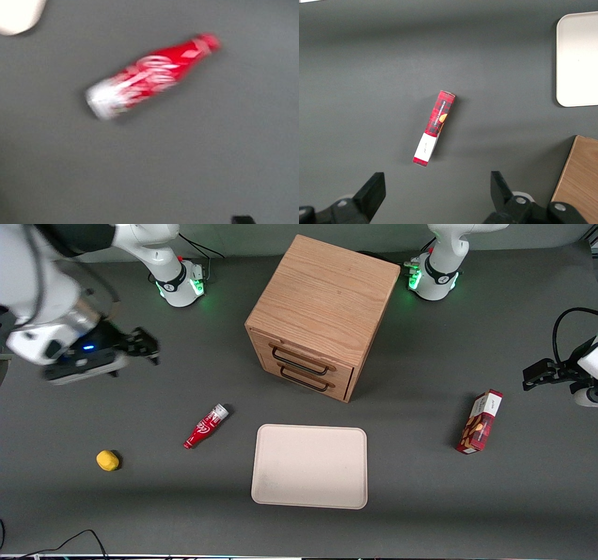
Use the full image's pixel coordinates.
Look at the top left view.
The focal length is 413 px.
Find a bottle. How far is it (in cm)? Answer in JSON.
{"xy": [153, 75], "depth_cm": 57.0}
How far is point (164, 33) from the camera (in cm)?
59.6
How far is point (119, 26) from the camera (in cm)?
59.6
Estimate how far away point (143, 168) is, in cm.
61.7
